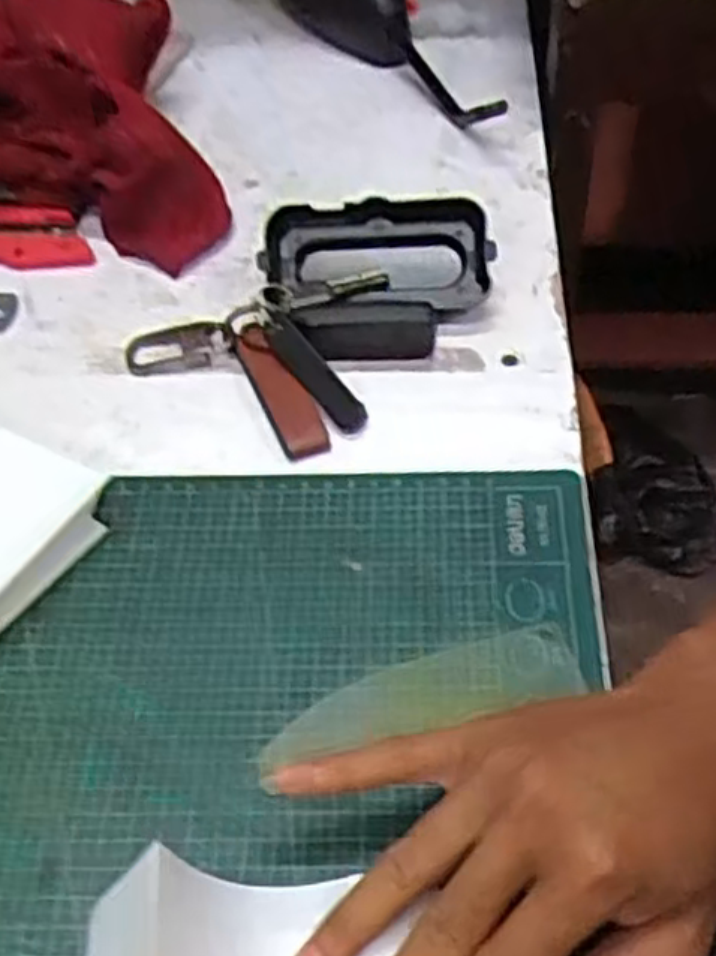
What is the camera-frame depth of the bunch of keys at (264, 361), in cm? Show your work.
Edge pixels: (128, 369), (388, 274)
True size across the view ≈ 13.1 cm
Apparent size = sqrt((388 - 128)^2 + (369 - 274)^2) = 277 px
Focal length ≈ 1020 px
Depth = focal length * true size / apparent size = 1020 * 13.1 / 277 = 48.2 cm
